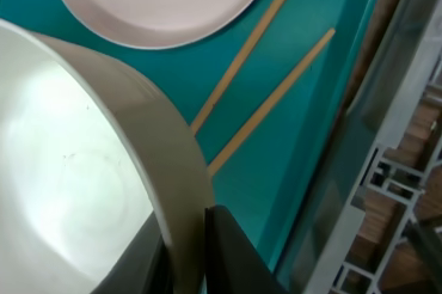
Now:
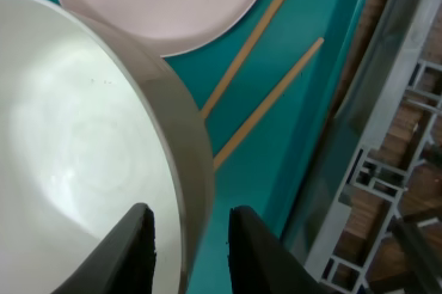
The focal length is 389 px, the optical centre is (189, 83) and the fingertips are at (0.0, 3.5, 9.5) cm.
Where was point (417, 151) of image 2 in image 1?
[435, 150]
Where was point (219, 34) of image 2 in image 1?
[223, 23]
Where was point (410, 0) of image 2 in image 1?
out of view
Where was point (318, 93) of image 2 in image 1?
[328, 89]
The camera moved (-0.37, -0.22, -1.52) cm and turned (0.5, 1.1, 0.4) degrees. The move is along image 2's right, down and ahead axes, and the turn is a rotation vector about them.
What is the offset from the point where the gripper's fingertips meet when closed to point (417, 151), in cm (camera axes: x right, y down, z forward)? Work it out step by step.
In image 1: (435, 150)
Lens distortion: small
With the camera's turn undone = (435, 150) rotated by (-0.5, -1.1, -0.4) degrees = (425, 151)
Disparity in x = 425 - 417 = 8 px, too small to triangulate
Estimated depth ≈ 24.3 cm
Right of the camera ≈ 14.4 cm
Down from the camera ≈ 4.3 cm
Offset = (right, down, depth) - fingertips = (14.4, 4.3, 24.3) - (0.0, 3.5, 9.5) = (14.4, 0.8, 14.8) cm
If I closed now, would that point be between the fingertips? no
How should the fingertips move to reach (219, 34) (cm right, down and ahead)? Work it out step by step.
In image 1: (223, 23)
Lens distortion: small
With the camera's turn undone = (223, 23) rotated by (-0.5, -1.1, -0.4) degrees = (215, 26)
Disparity in y = 26 - 34 = -8 px, too small to triangulate
Estimated depth ≈ 27.5 cm
Right of the camera = (x - centre x) · depth / focal length = (219 - 189) · 27.5 / 389 = 2.1 cm
Down from the camera = (y - centre y) · depth / focal length = (34 - 83) · 27.5 / 389 = -3.5 cm
Offset = (right, down, depth) - fingertips = (2.1, -3.5, 27.5) - (0.0, 3.5, 9.5) = (2.1, -7.0, 18.0) cm
If I closed now, would that point be between the fingertips? no
